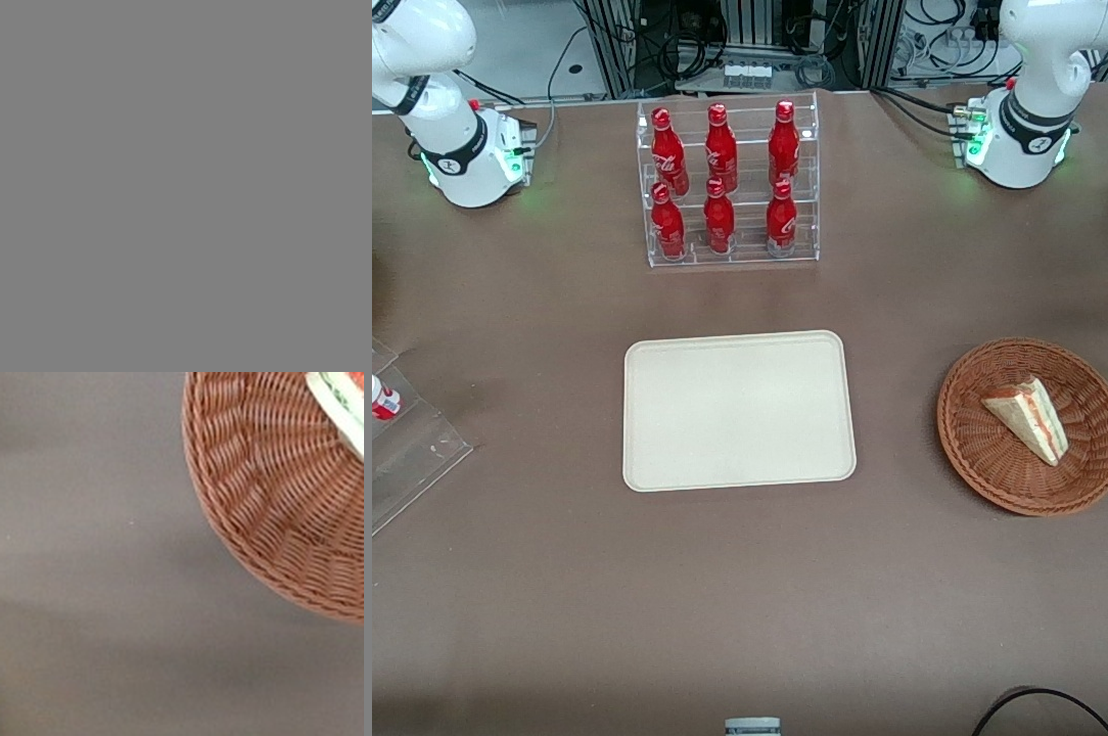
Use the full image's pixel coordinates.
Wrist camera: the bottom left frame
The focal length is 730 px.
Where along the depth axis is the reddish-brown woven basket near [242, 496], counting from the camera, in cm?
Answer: 55.4
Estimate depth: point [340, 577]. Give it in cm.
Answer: 55.4
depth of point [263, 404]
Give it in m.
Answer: 0.551
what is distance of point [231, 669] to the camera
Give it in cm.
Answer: 62.7
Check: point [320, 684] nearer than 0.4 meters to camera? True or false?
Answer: False.
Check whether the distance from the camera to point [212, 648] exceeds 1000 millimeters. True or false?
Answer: False.
